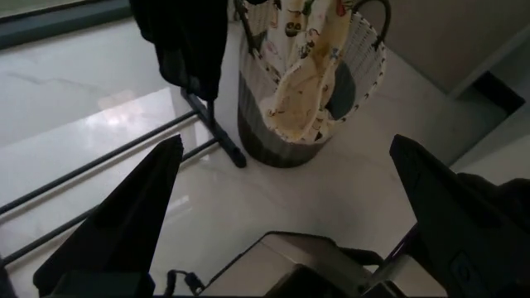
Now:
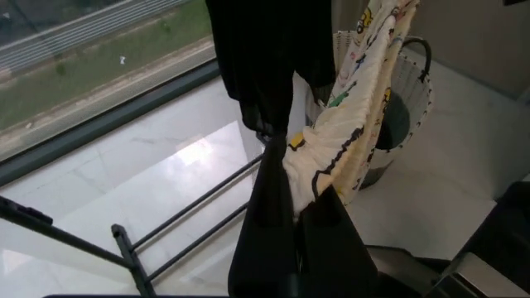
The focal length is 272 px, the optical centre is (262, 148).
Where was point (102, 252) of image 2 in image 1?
out of view
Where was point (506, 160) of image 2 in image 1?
[432, 151]
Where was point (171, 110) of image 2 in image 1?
[71, 45]
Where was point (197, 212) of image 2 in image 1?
[90, 178]
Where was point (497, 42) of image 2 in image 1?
[442, 33]
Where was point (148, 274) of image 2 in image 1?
[4, 256]
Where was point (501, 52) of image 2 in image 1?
[443, 44]
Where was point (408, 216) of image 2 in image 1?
[337, 200]
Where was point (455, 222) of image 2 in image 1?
[381, 208]
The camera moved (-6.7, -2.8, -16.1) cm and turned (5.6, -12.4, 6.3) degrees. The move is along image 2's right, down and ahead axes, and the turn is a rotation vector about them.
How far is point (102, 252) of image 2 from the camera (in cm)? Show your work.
Same point in image 1: out of view, so can't triangulate
Depth by eye ≈ 77.4 cm
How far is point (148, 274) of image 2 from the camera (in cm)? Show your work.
Same point in image 1: (4, 256)
Lens distortion: small
Without the rotation = (4, 256) rotated by (-5.6, 12.4, -6.3) degrees = (102, 291)
Parallax in x = 102 - 148 = -46 px
Pixels from centre = 102 - 262 = -160 px
Depth = (focal length · move right - pixels from centre · move ahead) / parallax = (272 · (-6.7) - (-160) · (-16.1)) / (-46) = (-1822.4 - 2576) / (-46) = -4398.4 / (-46) = 95.6 cm
